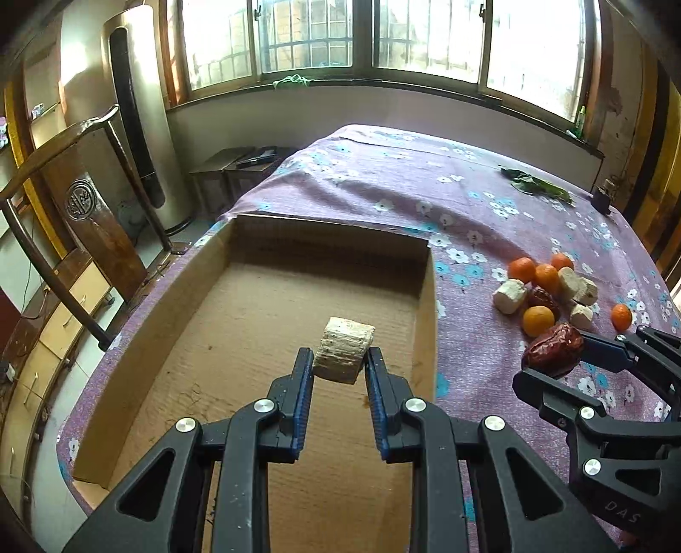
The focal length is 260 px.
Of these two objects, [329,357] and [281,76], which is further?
[281,76]

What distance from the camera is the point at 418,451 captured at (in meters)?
0.065

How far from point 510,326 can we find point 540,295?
4.8 centimetres

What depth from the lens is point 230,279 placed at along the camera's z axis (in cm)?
24.3

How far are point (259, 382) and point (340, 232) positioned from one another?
0.167 meters

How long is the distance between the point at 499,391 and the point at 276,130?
1.572 meters

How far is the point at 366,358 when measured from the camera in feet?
0.366

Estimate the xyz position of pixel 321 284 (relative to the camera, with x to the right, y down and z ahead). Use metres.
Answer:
(-0.017, -0.002, 0.239)

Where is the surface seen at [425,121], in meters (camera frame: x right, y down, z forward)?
(0.418, -0.809, 1.040)

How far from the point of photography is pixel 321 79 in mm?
1078

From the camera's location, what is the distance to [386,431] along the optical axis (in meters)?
0.072

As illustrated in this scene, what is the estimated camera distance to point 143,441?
0.423 feet

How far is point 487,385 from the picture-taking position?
17.3 cm

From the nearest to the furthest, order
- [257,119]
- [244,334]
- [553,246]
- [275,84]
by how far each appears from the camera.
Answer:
[244,334] < [553,246] < [275,84] < [257,119]

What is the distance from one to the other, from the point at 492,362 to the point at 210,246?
0.278 meters

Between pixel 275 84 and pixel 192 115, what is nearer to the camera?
pixel 275 84

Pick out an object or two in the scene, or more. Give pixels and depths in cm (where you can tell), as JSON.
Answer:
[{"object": "wooden chair", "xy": [80, 221]}, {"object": "pale cut fruit chunk", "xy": [343, 354], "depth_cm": 10.6}, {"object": "shallow cardboard box", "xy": [426, 298], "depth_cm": 20.9}]

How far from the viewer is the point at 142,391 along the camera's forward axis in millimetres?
154
